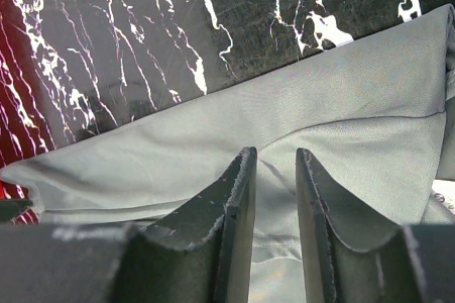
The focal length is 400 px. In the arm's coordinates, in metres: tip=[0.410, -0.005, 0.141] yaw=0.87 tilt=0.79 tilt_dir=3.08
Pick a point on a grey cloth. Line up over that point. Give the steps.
Grey cloth: pixel (388, 107)
Where the gripper would land: (374, 91)
Gap right in the picture ≈ 0.010 m
Gap up in the picture ≈ -0.009 m
Picture right, in the arm's axes = (cos(yaw), sin(yaw)) = (cos(0.87), sin(0.87)) = (0.645, 0.764)
Picture up, in the arm's axes = (-sin(yaw), cos(yaw)) = (-0.764, 0.645)
Move = gap right × picture right + gap up × picture up = 0.010 × (0.645, 0.764) + (-0.009) × (-0.764, 0.645) = (0.013, 0.002) m
Goal = tip + move = (0.410, -0.005) + (0.013, 0.002) = (0.423, -0.003) m
Length of the move = √(0.013² + 0.002²) = 0.013 m
Lined up before moving (within 0.02 m)? 0.013 < 0.02, so yes
